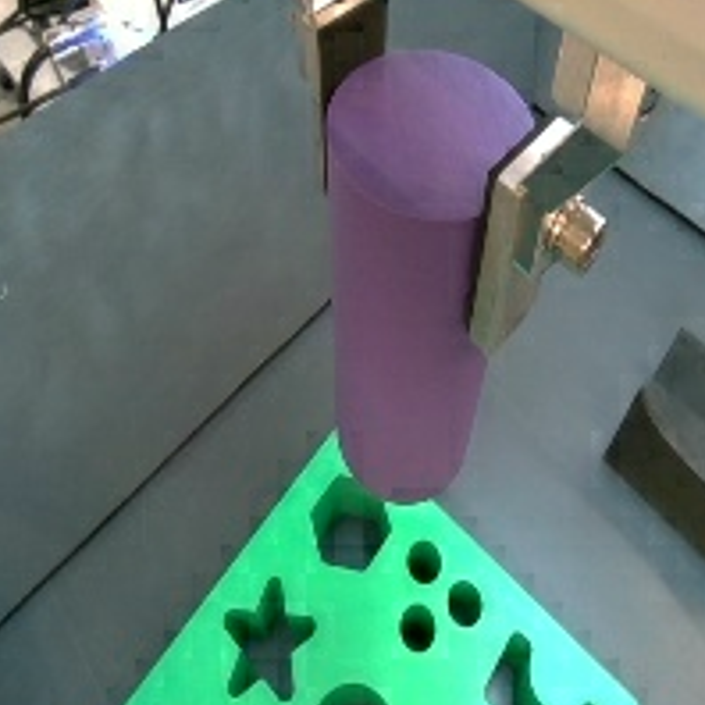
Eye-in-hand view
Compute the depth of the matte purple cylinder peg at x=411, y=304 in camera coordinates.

about 12.8 centimeters

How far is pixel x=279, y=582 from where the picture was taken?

about 35.9 centimeters

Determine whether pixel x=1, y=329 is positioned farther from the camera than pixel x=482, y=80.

yes

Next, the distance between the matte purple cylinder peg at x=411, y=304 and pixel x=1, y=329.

about 35.7 centimeters

